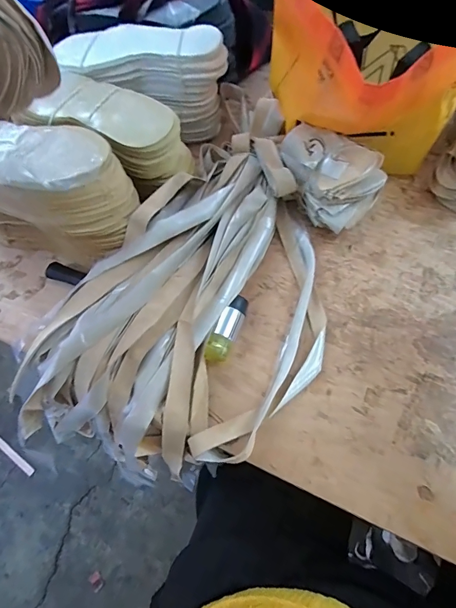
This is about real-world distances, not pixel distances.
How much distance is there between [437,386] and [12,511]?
113.2 cm

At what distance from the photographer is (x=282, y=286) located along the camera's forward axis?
1.509 feet

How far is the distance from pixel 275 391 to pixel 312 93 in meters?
0.36

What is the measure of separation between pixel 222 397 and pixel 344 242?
10.58 inches

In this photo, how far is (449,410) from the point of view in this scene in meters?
0.38

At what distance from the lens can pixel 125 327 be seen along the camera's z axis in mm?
394

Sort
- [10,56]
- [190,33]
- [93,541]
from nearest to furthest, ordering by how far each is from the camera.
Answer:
[10,56]
[190,33]
[93,541]

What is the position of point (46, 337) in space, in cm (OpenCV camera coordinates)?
(-21.1, 3.9, 41.6)

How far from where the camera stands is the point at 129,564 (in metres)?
0.91

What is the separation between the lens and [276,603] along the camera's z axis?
30.8 cm

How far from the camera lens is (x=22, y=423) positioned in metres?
0.43

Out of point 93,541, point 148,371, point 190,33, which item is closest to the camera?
point 148,371

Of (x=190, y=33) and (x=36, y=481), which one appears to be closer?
(x=190, y=33)

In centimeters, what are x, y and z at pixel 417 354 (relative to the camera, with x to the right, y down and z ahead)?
(21.7, 5.8, 40.7)

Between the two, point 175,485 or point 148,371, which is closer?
point 148,371

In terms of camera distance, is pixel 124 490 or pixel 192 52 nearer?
pixel 192 52

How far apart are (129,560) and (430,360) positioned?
919 millimetres

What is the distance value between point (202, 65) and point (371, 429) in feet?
1.73

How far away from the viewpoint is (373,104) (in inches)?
14.09

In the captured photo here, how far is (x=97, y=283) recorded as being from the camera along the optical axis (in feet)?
1.36

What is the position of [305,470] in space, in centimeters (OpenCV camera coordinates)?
(7.7, 16.7, 35.6)

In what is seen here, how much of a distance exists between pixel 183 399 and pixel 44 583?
91.7cm

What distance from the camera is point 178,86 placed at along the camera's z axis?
0.52 m
